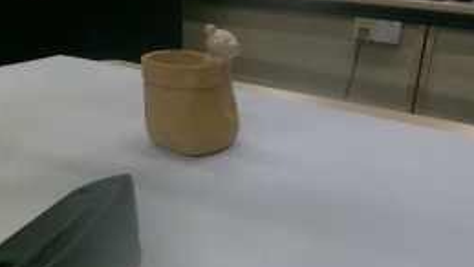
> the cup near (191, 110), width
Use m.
~0.08 meters
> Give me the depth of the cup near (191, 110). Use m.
~0.33 meters
